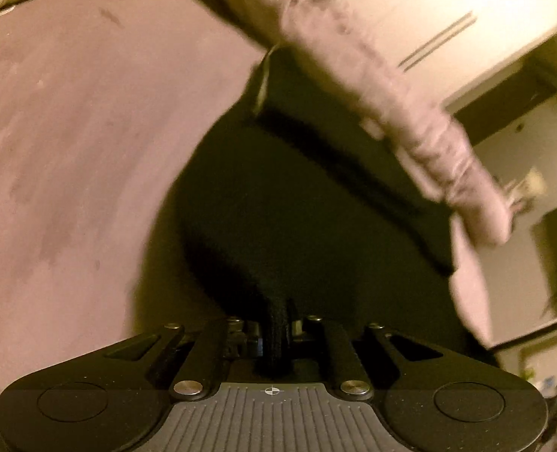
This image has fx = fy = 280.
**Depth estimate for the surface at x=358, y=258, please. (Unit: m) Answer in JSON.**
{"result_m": 0.35}

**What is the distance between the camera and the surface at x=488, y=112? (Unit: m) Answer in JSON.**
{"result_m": 2.78}

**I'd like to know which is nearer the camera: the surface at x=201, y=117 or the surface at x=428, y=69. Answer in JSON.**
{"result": "surface at x=201, y=117"}

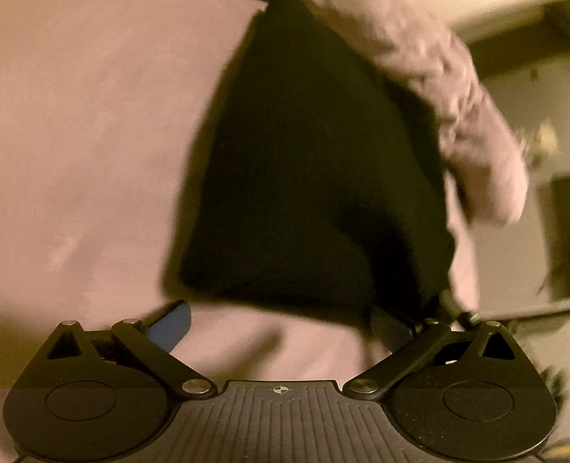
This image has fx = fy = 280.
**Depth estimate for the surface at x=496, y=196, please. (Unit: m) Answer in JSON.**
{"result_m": 0.48}

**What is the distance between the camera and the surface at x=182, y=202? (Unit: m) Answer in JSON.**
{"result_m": 0.16}

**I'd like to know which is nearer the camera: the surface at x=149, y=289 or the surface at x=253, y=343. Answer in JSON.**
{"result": "surface at x=149, y=289"}

